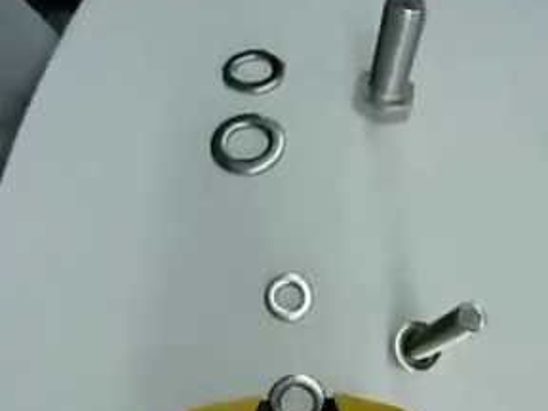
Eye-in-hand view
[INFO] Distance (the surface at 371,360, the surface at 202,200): 10.2 cm
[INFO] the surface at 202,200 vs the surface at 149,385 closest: the surface at 149,385
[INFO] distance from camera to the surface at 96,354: 15.2 cm
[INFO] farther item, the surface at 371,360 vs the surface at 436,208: the surface at 436,208
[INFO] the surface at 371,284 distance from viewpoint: 16.2 cm
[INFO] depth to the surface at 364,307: 15.7 cm
